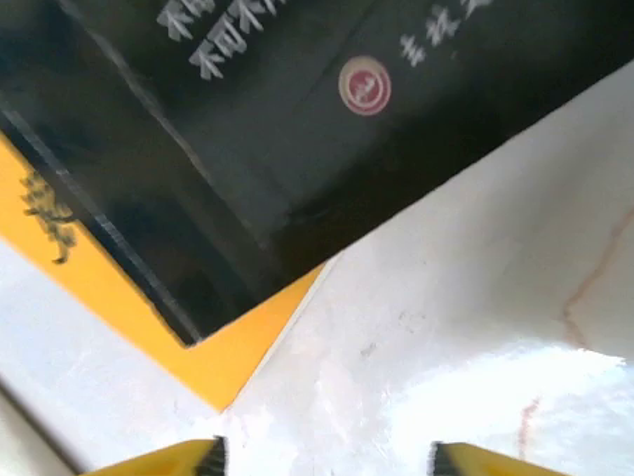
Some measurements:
Operator: So how far away from us is point x=264, y=160 in this picture?
Robot: 7.4 cm.
Operator: how much deeper in the frame is point x=515, y=327 than point x=142, y=6
Robot: 3.0 cm.
Operator: whether point x=612, y=188 is farther from the viewer than point x=363, y=288
Robot: No.
Operator: I want to know how far point x=219, y=362 is from the camera.
Robot: 12.1 cm.
Operator: Please estimate how far point x=219, y=362 lies from point x=612, y=188.
Robot: 8.4 cm.
Operator: Roughly how far is point x=540, y=431 from point x=264, y=160 in the actual scene?
Robot: 7.9 cm.
